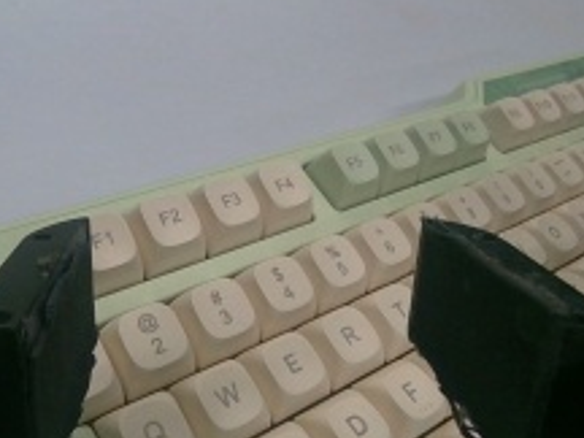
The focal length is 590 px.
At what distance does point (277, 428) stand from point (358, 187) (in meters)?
0.08

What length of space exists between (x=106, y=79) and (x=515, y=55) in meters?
0.25

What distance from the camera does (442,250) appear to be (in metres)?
0.10

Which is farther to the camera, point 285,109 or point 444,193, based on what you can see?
point 285,109

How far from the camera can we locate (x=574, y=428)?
77mm

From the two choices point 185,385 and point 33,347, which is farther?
point 185,385

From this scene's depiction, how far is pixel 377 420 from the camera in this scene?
13.5cm

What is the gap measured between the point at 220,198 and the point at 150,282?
3.0 centimetres

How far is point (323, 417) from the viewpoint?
0.431 feet

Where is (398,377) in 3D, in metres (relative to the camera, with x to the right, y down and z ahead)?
(0.025, 0.038, 0.146)

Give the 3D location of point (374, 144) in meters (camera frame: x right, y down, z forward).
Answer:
(0.025, -0.023, 0.195)

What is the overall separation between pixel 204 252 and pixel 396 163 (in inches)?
2.91

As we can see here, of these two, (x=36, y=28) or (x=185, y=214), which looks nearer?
(x=185, y=214)

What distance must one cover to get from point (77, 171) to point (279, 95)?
106mm

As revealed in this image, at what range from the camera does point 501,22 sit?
1.310ft

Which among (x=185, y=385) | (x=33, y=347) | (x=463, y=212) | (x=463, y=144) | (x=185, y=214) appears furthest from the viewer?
(x=463, y=144)

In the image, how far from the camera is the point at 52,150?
0.20 metres

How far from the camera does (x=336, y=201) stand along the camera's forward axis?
0.18m

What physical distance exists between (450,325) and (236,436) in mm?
52

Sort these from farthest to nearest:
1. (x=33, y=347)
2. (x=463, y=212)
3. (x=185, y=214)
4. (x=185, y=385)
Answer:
1. (x=463, y=212)
2. (x=185, y=214)
3. (x=185, y=385)
4. (x=33, y=347)

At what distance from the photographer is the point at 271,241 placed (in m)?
0.16

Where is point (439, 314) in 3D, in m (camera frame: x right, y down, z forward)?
(0.024, 0.016, 0.101)

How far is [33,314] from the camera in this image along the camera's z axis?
6.8 centimetres
